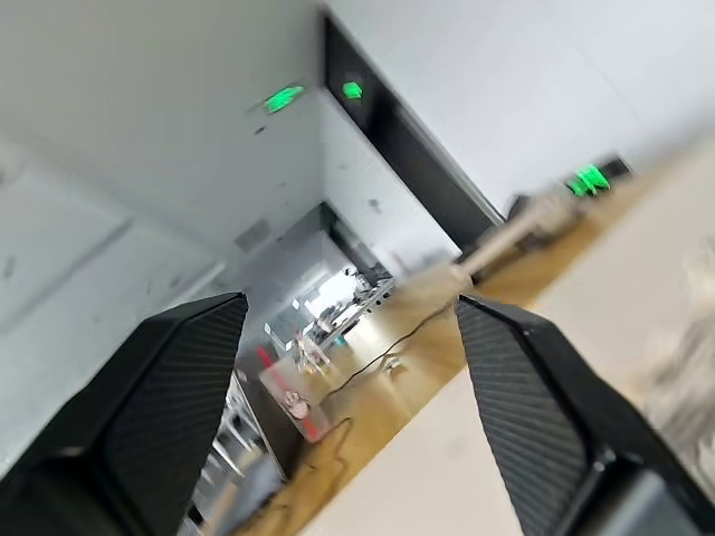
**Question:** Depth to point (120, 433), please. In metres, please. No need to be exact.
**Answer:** About 0.05 meters.

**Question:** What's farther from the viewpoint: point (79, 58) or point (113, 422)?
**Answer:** Point (79, 58) is farther.

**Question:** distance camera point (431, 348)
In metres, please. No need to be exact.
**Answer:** Roughly 0.63 meters from the viewpoint.

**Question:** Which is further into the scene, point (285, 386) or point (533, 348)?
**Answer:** Point (285, 386) is the farther one.

